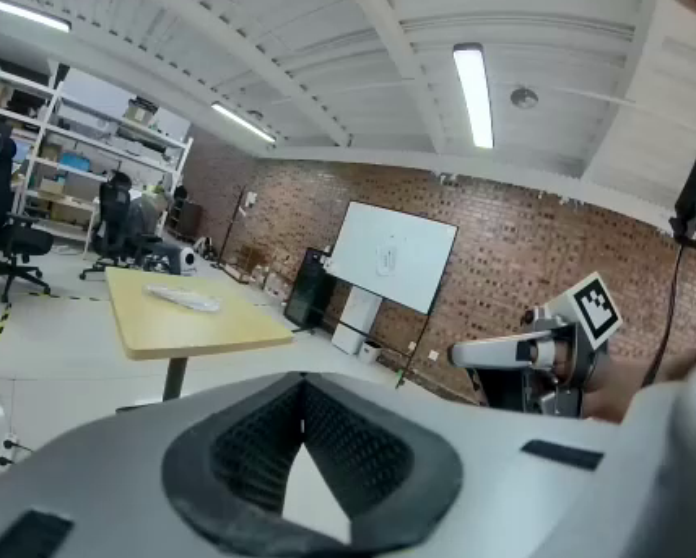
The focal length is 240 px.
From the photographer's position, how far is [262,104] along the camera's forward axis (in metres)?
3.094

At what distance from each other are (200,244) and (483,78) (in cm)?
542.3

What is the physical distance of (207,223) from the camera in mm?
5142

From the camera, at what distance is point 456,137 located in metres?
2.696

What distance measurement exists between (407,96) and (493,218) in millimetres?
1627

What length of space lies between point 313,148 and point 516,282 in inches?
140.07

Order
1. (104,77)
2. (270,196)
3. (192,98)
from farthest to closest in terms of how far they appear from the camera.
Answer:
(270,196) > (192,98) > (104,77)

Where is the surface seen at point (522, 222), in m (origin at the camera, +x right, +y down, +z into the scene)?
(1.920, -0.569, 2.437)

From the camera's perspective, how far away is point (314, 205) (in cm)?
371.2

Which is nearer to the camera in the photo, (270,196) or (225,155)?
(270,196)

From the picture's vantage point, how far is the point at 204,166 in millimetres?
5619

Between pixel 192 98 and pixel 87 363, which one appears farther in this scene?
pixel 192 98

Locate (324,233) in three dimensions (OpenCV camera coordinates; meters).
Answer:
(-0.340, -0.676, 3.583)

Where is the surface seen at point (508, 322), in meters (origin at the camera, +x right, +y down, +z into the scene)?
(1.691, 0.477, 2.452)

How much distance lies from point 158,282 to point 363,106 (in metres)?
3.003

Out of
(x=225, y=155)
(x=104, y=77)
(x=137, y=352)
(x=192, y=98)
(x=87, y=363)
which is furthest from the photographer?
(x=225, y=155)

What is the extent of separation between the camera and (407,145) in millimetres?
3100

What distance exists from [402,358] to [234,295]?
232.1 cm

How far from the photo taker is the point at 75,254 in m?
1.835

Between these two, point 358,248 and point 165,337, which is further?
point 358,248

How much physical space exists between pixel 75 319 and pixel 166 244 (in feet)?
4.484

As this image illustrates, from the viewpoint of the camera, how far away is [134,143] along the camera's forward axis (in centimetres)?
228.2

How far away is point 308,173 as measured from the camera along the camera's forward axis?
384.1cm
